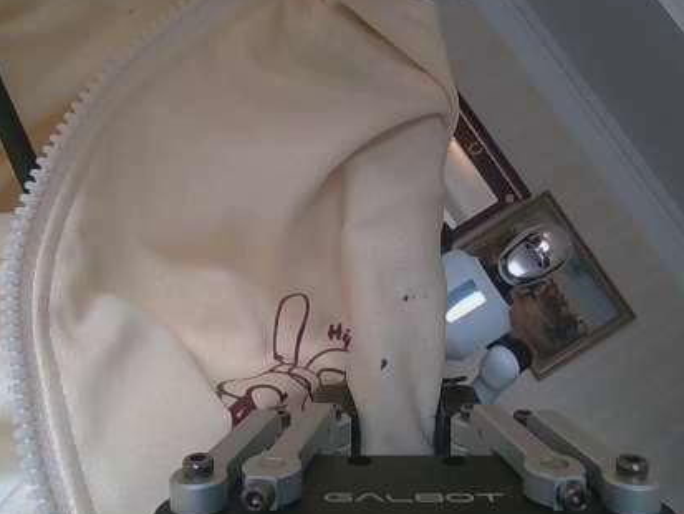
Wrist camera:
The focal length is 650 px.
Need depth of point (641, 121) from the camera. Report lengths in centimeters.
316.8
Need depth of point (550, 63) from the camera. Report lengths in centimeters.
353.7
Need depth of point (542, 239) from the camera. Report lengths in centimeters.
175.6
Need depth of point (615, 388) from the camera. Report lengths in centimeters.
328.1
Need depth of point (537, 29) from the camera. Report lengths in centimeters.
353.6
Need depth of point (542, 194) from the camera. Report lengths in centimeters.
342.4
